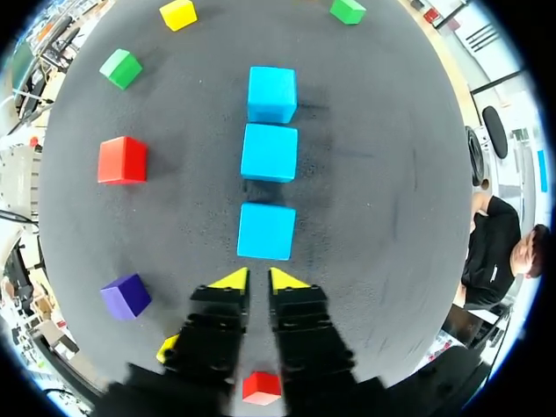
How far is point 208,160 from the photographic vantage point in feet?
0.40

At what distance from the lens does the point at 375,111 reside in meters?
0.14

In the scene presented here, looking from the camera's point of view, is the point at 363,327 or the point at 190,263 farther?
the point at 363,327

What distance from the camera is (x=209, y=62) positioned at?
0.12m

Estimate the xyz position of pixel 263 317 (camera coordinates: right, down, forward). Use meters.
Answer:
(-0.011, 0.090, 0.134)

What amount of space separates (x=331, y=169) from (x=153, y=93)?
6.51 inches

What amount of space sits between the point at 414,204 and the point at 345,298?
0.11m

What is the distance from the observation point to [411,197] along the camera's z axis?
0.473ft

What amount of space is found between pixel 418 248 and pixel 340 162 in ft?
0.41

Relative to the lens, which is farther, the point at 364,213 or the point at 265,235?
the point at 364,213

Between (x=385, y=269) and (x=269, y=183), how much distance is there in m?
0.13

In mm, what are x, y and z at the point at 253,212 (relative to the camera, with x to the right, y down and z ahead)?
(-13, 2, 98)

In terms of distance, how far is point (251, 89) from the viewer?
0.09m

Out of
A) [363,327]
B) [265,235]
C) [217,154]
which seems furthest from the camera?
[363,327]

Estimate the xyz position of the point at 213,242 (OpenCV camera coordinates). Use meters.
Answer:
(-0.046, 0.025, 0.126)

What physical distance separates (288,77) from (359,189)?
9.7 cm

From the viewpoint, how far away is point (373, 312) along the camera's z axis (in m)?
0.15

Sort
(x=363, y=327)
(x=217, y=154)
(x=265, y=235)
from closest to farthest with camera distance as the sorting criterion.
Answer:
1. (x=265, y=235)
2. (x=217, y=154)
3. (x=363, y=327)

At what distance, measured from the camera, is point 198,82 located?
0.12 metres

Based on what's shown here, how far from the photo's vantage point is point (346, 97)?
131mm

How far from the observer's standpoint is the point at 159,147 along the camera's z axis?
0.12m

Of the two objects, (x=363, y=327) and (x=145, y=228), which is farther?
(x=363, y=327)

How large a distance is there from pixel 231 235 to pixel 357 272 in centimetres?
10.7
